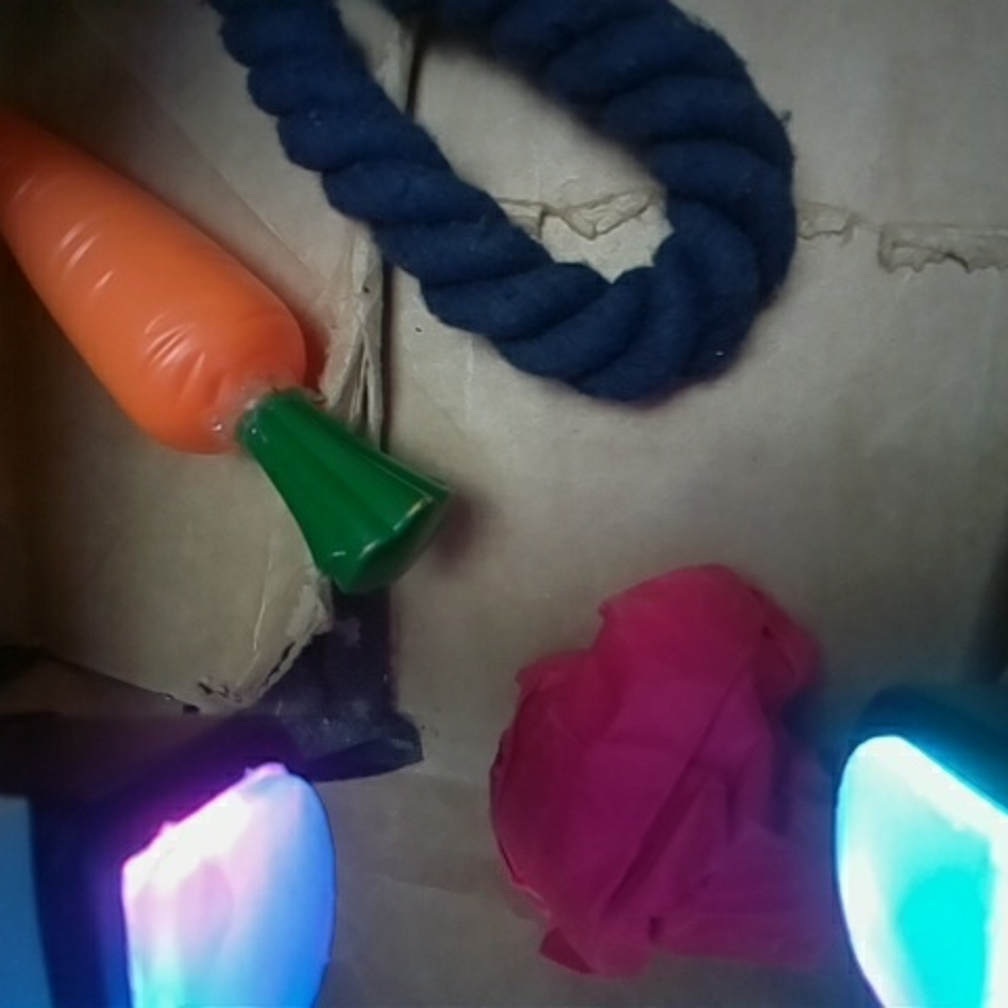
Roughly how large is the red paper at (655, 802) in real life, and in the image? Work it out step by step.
True size ≈ 4.8 cm
Opposite edges: (655, 578), (655, 956)
Size in the image = 956 - 578 = 378 px
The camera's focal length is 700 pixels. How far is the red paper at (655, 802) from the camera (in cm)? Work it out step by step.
Depth = focal length × true size / size in the image = 700 × 4.8 / 378 = 8.9 cm
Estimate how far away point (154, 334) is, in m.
0.096
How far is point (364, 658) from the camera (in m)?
0.126
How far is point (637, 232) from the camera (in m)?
0.105
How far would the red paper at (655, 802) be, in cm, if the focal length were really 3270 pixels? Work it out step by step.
Depth = focal length × true size / size in the image = 3270 × 4.8 / 378 = 41.5 cm
